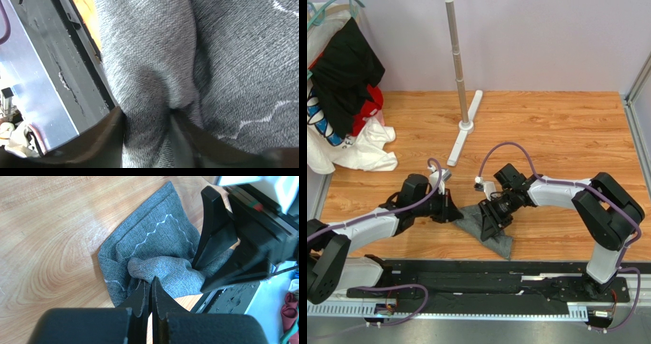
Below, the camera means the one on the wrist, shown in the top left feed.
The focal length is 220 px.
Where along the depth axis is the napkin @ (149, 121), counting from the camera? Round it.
That's 12 centimeters.
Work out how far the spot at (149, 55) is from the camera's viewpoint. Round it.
The camera is 11 centimeters from the spot at (149, 55).
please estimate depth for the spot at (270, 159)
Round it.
Somewhere near 3 centimeters.
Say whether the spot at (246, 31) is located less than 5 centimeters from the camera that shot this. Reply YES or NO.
NO
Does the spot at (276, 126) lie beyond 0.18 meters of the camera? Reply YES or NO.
NO
